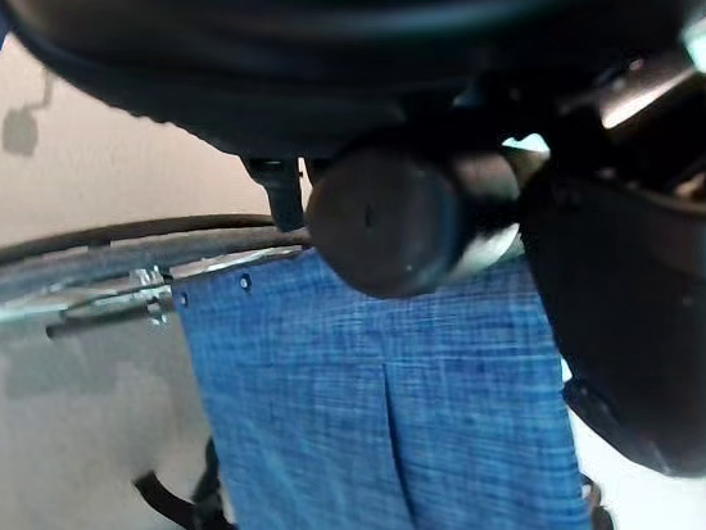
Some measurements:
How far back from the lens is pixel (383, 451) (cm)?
24.4 centimetres
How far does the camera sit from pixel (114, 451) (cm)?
62.6 centimetres
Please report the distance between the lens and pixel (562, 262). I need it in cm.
6.6 centimetres
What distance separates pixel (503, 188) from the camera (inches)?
2.8 inches
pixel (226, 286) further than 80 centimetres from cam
no
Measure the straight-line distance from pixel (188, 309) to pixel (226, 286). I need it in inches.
2.8 inches
